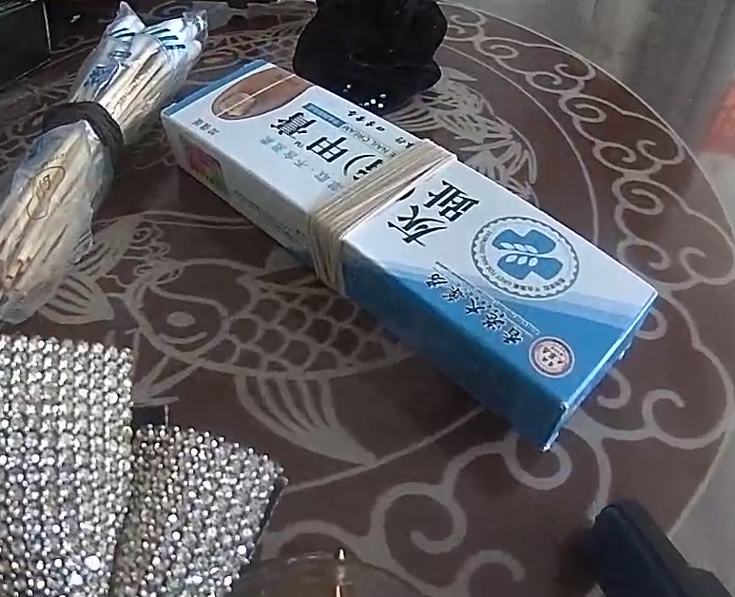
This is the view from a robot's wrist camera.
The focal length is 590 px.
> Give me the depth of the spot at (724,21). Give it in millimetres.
Around 330 millimetres.
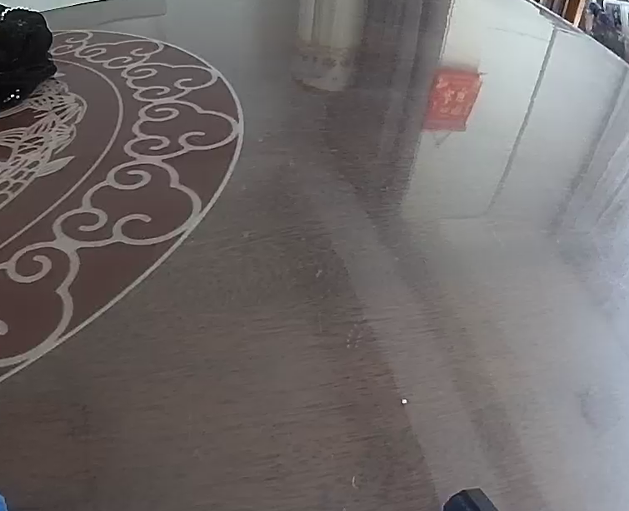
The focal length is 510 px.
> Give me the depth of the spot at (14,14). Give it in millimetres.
Around 258 millimetres.
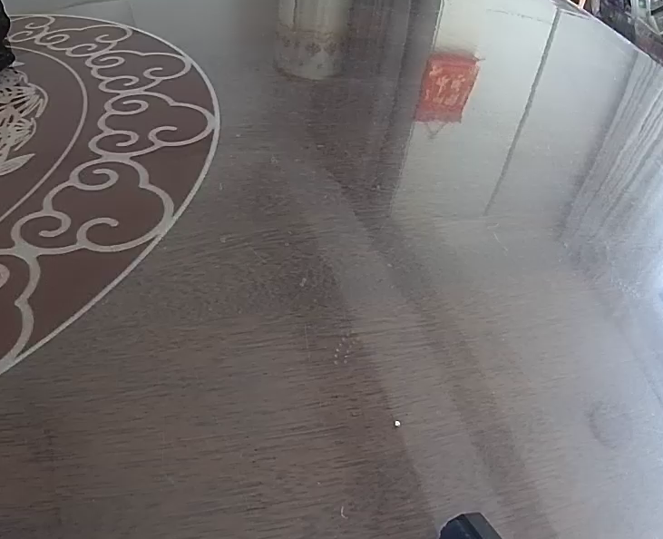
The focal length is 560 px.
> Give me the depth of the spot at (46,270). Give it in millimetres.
Around 152 millimetres.
